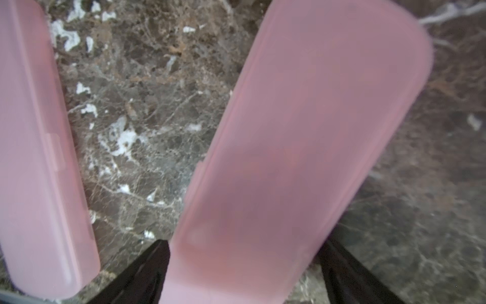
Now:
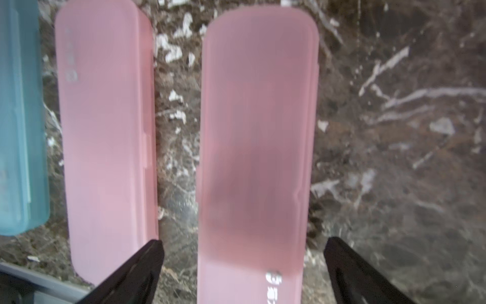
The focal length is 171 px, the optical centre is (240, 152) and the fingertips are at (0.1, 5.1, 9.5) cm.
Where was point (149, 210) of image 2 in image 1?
[76, 216]
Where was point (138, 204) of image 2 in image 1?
[56, 210]
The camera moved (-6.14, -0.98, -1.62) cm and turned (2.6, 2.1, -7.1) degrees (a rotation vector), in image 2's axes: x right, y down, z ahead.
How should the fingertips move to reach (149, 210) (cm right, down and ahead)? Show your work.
Match in image 1: (76, 216)
Lens distortion: small
Corrected for the turn = (76, 216) rotated by (-2.6, -2.1, 7.1) degrees = (53, 205)
Disparity in x = 53 − 149 = -96 px
Pixels from centre = 53 − 240 = -187 px
Depth = (focal length × move right − pixels from centre × move ahead) / disparity = (171 × (-6.14) − (-187) × (-1.62)) / (-96) = (-1049.94 − 302.94) / (-96) = -1352.88 / (-96) = 14.1 cm
Right of the camera ≈ -7.5 cm
Down from the camera ≈ 4.5 cm
Offset = (right, down, depth) − fingertips = (-7.5, 4.5, 14.1) − (0.1, 5.1, 9.5) = (-7.6, -0.6, 4.6) cm
Between the fingers? no
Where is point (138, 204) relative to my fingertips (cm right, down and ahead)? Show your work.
Match in image 1: (56, 210)
Lens distortion: small
Corrected for the turn = (56, 210) rotated by (-2.6, -2.1, 7.1) degrees = (32, 196)
Disparity in x = 32 − 138 = -106 px
Pixels from centre = 32 − 240 = -208 px
Depth = (focal length × move right − pixels from centre × move ahead) / disparity = (171 × (-6.14) − (-208) × (-1.62)) / (-106) = (-1049.94 − 336.96) / (-106) = -1386.9 / (-106) = 13.1 cm
Right of the camera ≈ -7.9 cm
Down from the camera ≈ 3.8 cm
Offset = (right, down, depth) − fingertips = (-7.9, 3.8, 13.1) − (0.1, 5.1, 9.5) = (-8.0, -1.3, 3.6) cm
Between the fingers? no
